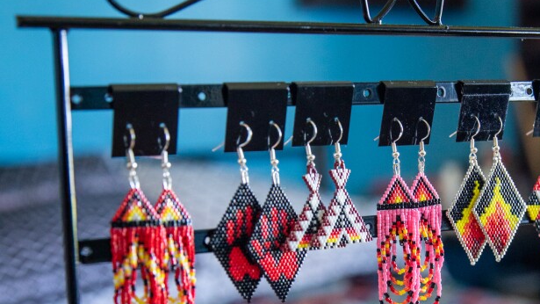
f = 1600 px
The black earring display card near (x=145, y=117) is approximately 24 millimeters in width.
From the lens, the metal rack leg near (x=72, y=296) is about 552 millimeters away.
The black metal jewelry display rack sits 596 millimeters from the camera.
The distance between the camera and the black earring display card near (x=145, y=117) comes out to 559 millimeters.
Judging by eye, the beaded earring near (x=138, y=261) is 562 millimeters from the camera.
